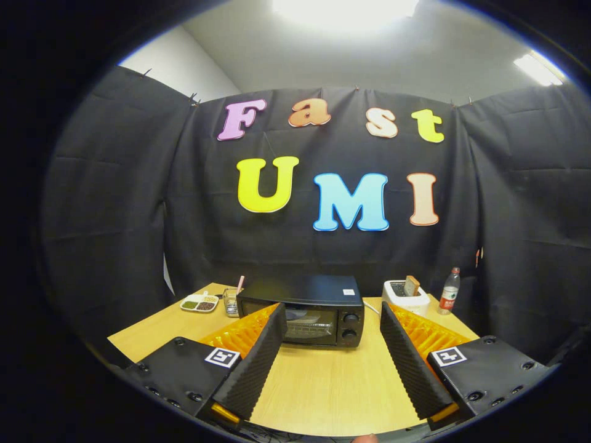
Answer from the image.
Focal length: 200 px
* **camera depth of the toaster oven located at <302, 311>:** 45 cm
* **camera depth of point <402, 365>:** 7 cm
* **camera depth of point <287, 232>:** 97 cm
